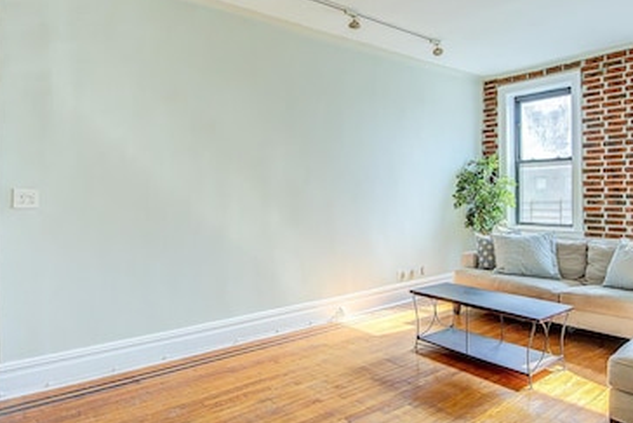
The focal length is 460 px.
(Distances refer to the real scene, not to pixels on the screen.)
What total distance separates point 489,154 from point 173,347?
4056 millimetres

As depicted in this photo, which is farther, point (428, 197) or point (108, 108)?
point (428, 197)

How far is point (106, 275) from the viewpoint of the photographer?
314 centimetres

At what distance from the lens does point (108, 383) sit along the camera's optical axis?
10.0 ft

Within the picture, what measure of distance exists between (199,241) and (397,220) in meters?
2.13

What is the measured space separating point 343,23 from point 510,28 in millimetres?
1461

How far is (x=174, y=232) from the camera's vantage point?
3382mm

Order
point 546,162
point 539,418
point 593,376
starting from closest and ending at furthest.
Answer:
point 539,418 < point 593,376 < point 546,162

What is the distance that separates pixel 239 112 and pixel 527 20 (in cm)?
249

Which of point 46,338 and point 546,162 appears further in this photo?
point 546,162

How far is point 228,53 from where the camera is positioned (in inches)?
140

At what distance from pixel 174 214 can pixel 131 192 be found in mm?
331

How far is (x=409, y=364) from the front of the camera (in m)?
3.22

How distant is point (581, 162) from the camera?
4.59 m

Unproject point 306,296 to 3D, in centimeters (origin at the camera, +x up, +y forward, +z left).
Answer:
(-74, 412, 6)

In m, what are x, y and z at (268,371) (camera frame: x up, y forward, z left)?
(-1.06, 3.18, 0.30)

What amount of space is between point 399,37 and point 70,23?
8.59ft

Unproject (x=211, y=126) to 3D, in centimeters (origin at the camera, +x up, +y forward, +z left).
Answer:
(65, 350, 77)

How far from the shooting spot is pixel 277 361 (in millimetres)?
3357

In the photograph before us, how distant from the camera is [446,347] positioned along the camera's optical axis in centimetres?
326

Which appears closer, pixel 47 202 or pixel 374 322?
pixel 47 202

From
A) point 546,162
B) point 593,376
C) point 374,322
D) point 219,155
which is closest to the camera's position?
point 593,376

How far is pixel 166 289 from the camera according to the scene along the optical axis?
3.37 metres
